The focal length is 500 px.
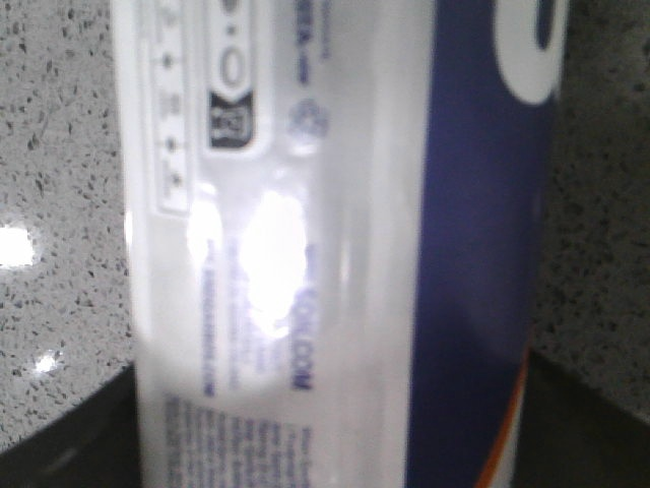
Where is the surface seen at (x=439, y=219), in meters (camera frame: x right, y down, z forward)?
(0.015, -0.002, 0.064)

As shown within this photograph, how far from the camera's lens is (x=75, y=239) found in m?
0.155

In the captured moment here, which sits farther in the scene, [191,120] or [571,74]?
[571,74]

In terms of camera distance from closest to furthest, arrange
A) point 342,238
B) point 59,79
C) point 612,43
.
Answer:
point 342,238 → point 612,43 → point 59,79

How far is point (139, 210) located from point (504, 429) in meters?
0.066

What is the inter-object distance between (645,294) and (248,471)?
105 mm

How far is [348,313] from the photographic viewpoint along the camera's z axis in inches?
2.55

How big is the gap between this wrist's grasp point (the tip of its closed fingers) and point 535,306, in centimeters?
5.5

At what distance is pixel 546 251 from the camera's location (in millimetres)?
126

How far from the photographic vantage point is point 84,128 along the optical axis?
0.146 m

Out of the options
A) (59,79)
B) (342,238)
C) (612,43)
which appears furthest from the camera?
(59,79)

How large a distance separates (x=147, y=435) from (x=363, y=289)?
44 millimetres

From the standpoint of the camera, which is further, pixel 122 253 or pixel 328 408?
pixel 122 253

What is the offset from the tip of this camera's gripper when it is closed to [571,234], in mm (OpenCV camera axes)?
(58, -31, 7)

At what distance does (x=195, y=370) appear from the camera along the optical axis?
0.071 meters

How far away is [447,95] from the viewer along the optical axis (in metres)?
0.061

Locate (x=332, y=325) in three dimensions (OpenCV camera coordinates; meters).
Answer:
(0.001, 0.012, 0.065)

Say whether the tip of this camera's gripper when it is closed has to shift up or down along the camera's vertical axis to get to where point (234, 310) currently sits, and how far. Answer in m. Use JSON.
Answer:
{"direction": "up", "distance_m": 0.022}

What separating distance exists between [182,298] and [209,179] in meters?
0.017

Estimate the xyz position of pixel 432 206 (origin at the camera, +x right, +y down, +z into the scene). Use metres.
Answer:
(0.014, -0.003, 0.064)

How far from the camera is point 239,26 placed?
0.193ft

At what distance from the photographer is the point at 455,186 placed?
6.4cm

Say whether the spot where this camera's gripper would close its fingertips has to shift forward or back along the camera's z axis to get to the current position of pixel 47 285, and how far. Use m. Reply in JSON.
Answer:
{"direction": "forward", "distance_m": 0.044}

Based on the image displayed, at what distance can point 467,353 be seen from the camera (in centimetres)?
7.1

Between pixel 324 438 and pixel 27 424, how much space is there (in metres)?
0.152

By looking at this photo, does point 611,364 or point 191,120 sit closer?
point 191,120

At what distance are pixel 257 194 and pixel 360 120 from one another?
0.016 m
